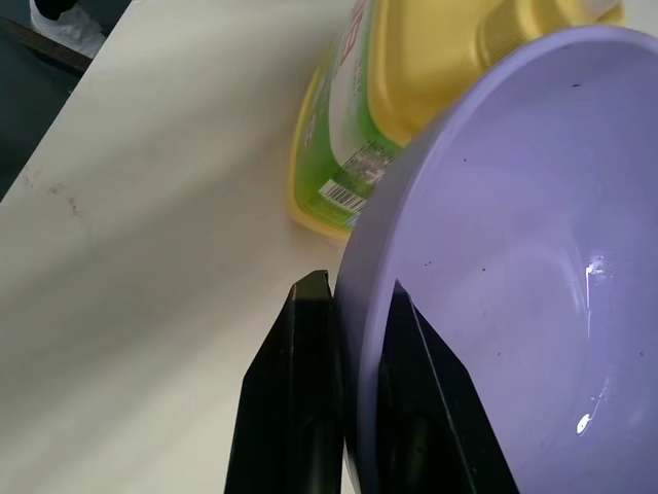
Q: whats closer to the camera the surface at [474, 301] or the surface at [170, 188]
A: the surface at [474, 301]
Q: The surface at [102, 134] vs the surface at [563, 394]: is the first one nearer the camera?
A: no
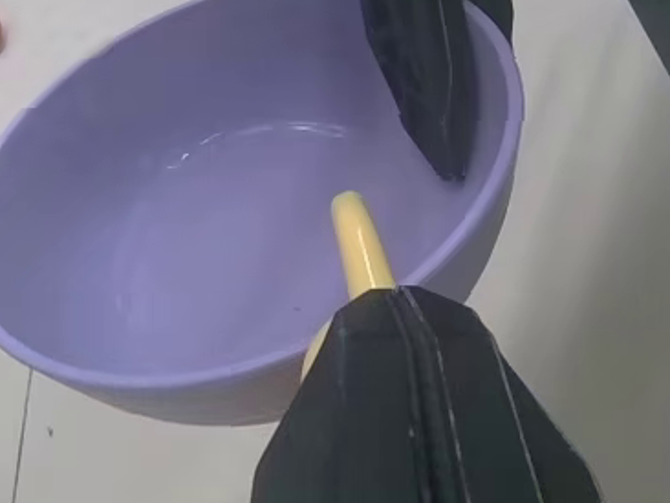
Q: whats closer to the camera the surface at [610, 119] or the surface at [268, 322]
A: the surface at [268, 322]
Q: The surface at [359, 127] vs the surface at [570, 266]: is the first one nearer the camera?
A: yes
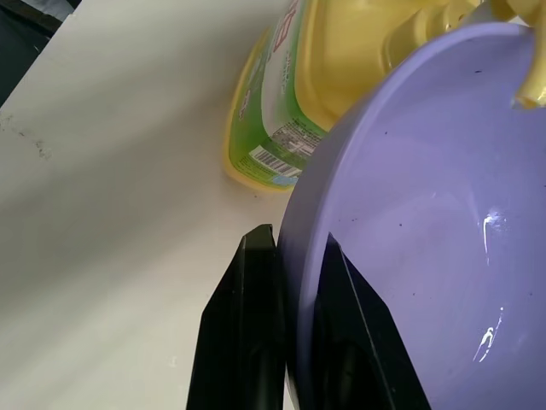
Q: whats closer to the camera the surface at [153, 26] or the surface at [71, 377]
A: the surface at [71, 377]
Q: The surface at [91, 70] vs the surface at [379, 275]: is the first one nearer the camera?
A: no
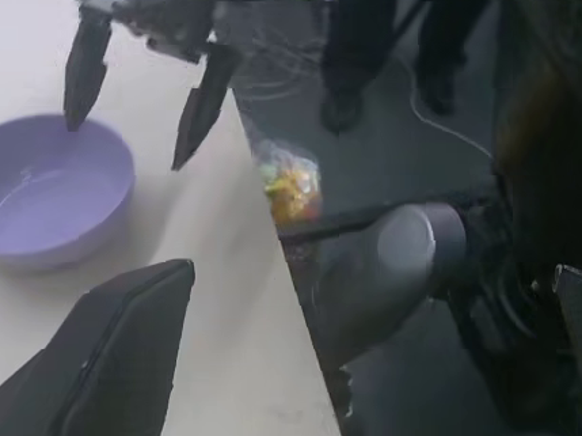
Q: whats closer to the camera the surface at [240, 148] or the surface at [217, 329]
A: the surface at [217, 329]
Q: The surface at [0, 284] vs the surface at [213, 57]: is the first one nearer the camera?
A: no
